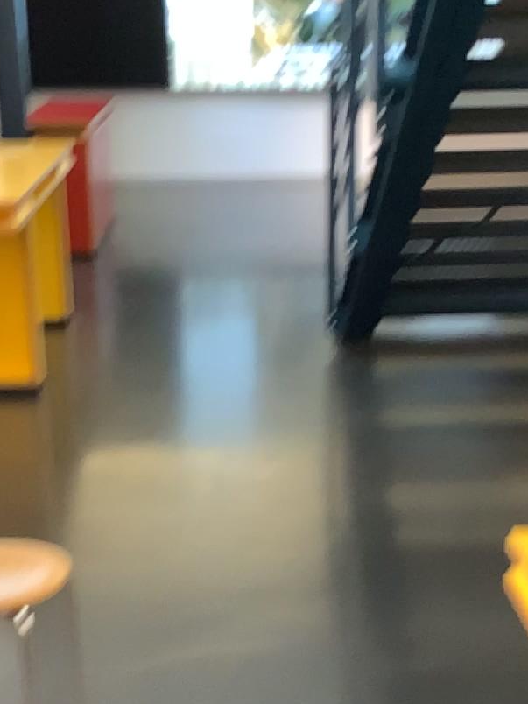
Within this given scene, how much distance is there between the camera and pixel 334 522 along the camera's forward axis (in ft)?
14.7

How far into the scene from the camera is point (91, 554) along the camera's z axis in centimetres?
424

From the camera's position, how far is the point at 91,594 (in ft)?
13.0

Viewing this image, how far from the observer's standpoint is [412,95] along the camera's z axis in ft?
15.1

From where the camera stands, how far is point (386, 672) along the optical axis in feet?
11.3

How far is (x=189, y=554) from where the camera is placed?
4.23m

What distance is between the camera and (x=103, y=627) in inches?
147

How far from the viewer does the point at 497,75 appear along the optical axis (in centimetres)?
485
